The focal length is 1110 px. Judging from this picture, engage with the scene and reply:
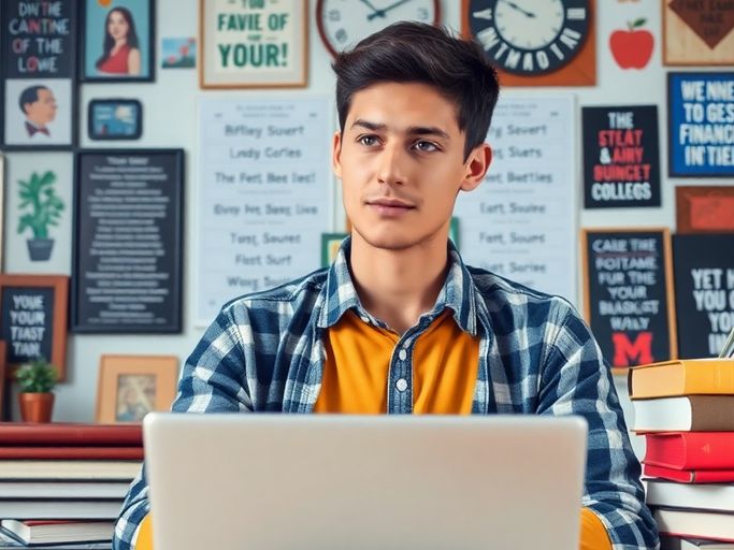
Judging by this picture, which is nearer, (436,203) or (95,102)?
(436,203)

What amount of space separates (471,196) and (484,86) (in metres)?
1.20

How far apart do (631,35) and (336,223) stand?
86 centimetres

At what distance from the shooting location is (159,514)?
0.82 m

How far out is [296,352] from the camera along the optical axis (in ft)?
4.82

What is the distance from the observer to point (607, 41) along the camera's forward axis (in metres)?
2.74

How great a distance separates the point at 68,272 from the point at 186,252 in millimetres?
294

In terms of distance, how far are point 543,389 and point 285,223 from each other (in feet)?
4.51

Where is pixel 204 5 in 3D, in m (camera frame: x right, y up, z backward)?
(-0.40, 0.67, -2.78)

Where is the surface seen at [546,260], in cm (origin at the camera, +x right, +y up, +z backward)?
(44, 4, -271)

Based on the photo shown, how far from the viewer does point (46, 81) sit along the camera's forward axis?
277 cm

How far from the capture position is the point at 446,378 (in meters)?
1.47

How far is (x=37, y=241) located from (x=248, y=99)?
2.06ft

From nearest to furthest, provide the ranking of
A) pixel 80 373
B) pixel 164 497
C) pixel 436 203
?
pixel 164 497 < pixel 436 203 < pixel 80 373

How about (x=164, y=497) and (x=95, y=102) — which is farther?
(x=95, y=102)

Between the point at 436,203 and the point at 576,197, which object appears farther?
the point at 576,197

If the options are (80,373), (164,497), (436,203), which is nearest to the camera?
(164,497)

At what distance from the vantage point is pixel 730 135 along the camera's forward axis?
2.74 meters

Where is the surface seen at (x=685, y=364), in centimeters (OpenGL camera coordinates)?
(37, -10, -128)

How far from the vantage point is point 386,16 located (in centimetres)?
276

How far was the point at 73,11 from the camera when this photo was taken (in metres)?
2.78

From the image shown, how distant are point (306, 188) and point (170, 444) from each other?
6.45ft

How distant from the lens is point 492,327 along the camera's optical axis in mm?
1508
